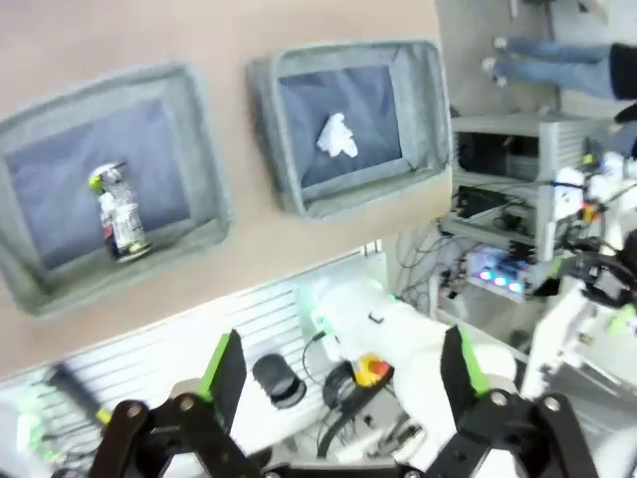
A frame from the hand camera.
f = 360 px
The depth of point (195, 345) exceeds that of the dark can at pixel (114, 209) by 30.2 cm.
